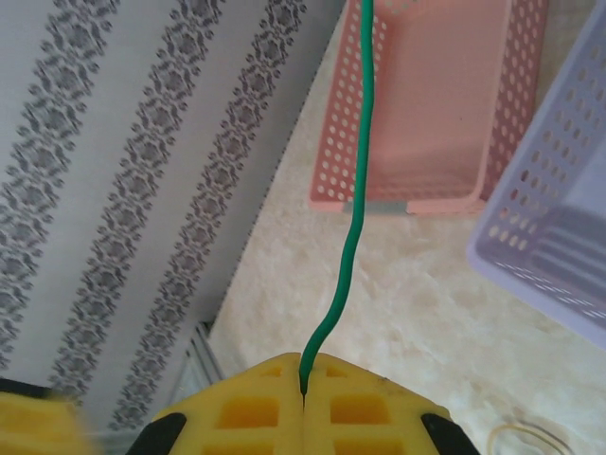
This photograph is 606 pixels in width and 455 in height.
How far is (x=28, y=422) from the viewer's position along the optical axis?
0.130 m

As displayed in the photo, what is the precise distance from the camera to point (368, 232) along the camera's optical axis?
46.0 centimetres

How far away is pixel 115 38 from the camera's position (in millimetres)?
530

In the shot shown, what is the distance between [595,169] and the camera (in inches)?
11.16

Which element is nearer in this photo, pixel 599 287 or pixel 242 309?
pixel 599 287

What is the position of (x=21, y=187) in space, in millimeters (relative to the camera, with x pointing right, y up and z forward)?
(-412, 65, 539)

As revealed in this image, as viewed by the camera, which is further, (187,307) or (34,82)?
(187,307)

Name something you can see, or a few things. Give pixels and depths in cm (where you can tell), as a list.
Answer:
- pink basket [426,95]: 43.1 cm
- green cable [363,143]

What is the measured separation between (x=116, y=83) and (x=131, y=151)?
0.101m

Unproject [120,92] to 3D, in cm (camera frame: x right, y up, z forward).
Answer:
(-27.6, 21.0, 55.8)

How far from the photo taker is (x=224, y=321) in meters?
0.693

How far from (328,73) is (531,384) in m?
0.517

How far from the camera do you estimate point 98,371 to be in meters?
0.708

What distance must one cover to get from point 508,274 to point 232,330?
0.518 meters

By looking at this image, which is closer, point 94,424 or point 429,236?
point 429,236

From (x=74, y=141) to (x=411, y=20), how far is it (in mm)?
506

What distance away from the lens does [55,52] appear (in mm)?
502

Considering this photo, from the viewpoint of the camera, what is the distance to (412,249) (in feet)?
1.326
